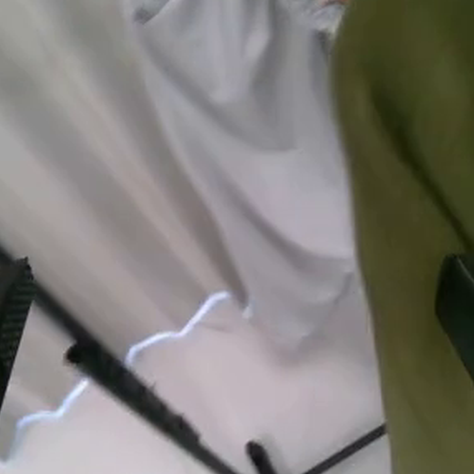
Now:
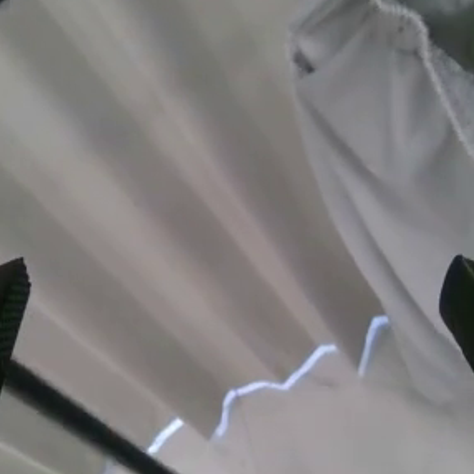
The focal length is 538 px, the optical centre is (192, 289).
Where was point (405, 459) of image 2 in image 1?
[289, 380]
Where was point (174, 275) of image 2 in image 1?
[74, 227]
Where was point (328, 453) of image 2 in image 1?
[224, 386]
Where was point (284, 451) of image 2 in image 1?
[185, 391]
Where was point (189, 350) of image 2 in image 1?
[92, 303]
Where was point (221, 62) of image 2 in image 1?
[107, 20]
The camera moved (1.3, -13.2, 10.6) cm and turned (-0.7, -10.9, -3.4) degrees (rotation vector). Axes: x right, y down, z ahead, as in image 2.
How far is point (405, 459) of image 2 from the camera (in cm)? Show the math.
Match in image 1: (289, 380)
Lens distortion: small
Without the rotation = (289, 380) rotated by (0.7, 10.9, 3.4) degrees = (394, 387)
Shift in y = 387 - 459 = -72 px
Pixels from centre = 387 - 289 = 98 px
Depth = (focal length * move down - pixels from centre * move ahead) / shift = (538 * (-13.2) - 98 * 10.6) / (-72) = (-7101.6 - 1038.8) / (-72) = -8140.4 / (-72) = 113.1 cm
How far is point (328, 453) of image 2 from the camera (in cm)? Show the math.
Match in image 1: (224, 386)
Lens distortion: small
Without the rotation = (224, 386) rotated by (0.7, 10.9, 3.4) degrees = (323, 387)
Shift in y = 387 - 453 = -66 px
Pixels from centre = 387 - 289 = 98 px
Depth = (focal length * move down - pixels from centre * move ahead) / shift = (538 * (-13.2) - 98 * 10.6) / (-66) = (-7101.6 - 1038.8) / (-66) = -8140.4 / (-66) = 123.3 cm
